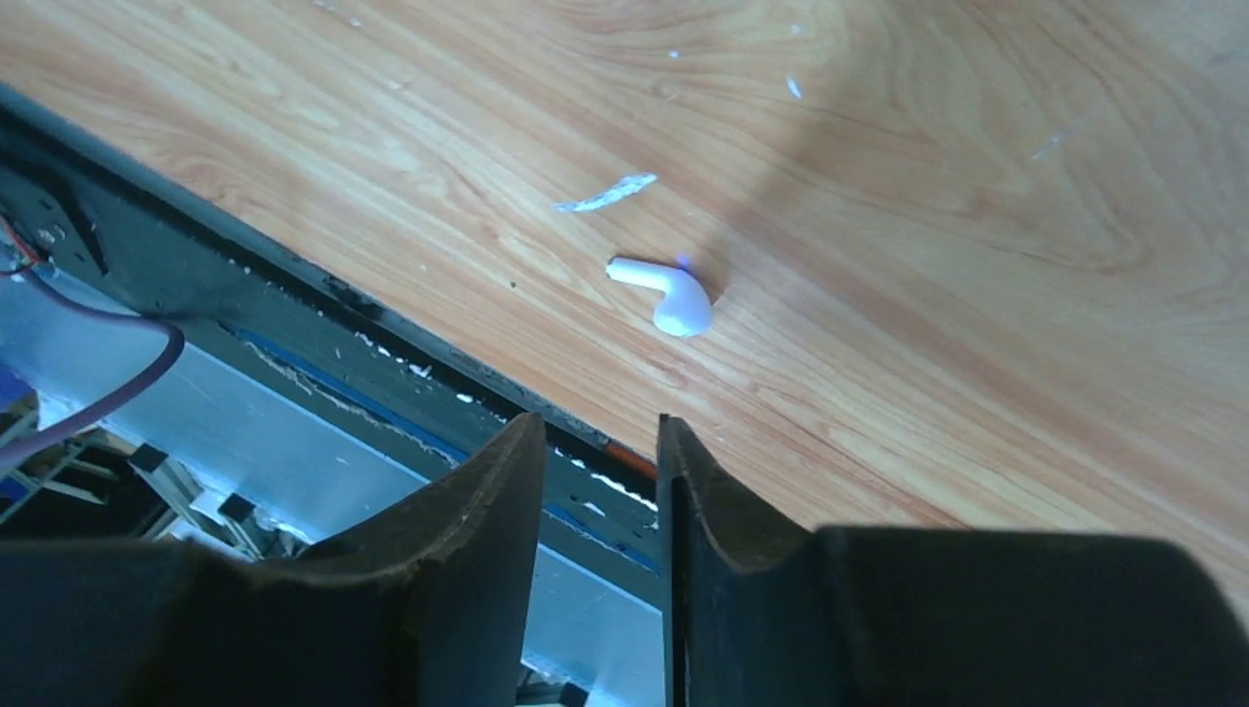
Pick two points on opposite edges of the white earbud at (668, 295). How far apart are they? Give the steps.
True span ~ 2.6 cm
Endpoints: (636, 261), (703, 331)
Apparent span = sqrt((703 - 636)**2 + (331 - 261)**2) = 97 px
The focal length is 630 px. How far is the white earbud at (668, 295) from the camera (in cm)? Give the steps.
Distance = focal length * true span / apparent span = 630 * 2.6 / 97 = 16.9 cm
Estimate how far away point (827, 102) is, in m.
0.121
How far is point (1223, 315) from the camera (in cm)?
12.0
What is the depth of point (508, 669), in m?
0.101
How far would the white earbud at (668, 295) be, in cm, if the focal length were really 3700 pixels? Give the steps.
Distance = focal length * true span / apparent span = 3700 * 2.6 / 97 = 99.2 cm
